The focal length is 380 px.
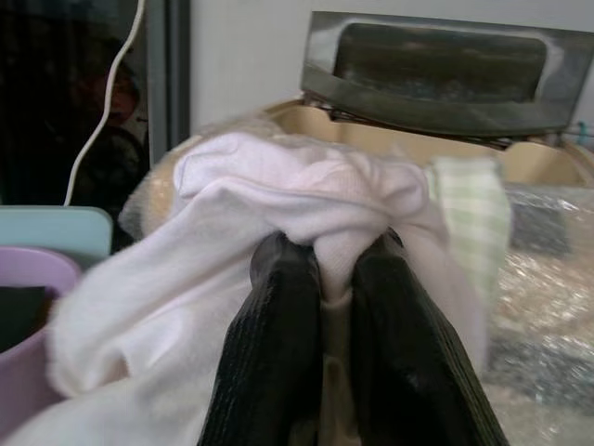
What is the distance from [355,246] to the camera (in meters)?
0.08

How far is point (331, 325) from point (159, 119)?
0.87 meters

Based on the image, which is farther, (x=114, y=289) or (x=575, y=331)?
(x=575, y=331)

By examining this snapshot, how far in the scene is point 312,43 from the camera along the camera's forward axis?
0.57 metres

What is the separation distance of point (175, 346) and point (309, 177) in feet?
0.18

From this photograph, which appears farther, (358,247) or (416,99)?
(416,99)

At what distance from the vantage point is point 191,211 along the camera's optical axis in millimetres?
98

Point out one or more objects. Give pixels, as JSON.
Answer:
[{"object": "pale green checked cloth", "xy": [468, 217]}]

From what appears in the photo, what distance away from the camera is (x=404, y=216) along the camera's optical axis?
0.10 meters

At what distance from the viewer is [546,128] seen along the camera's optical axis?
487 millimetres

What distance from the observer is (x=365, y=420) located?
0.225ft

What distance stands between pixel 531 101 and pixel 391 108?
0.591 ft

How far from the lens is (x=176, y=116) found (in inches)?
32.73

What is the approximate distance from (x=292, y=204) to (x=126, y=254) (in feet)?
0.20

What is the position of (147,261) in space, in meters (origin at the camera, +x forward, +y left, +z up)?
(0.107, 0.043, -0.012)

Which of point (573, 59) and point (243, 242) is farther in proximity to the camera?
point (573, 59)

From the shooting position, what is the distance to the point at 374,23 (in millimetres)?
540

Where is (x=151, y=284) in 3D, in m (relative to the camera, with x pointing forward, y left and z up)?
(0.107, 0.041, -0.019)
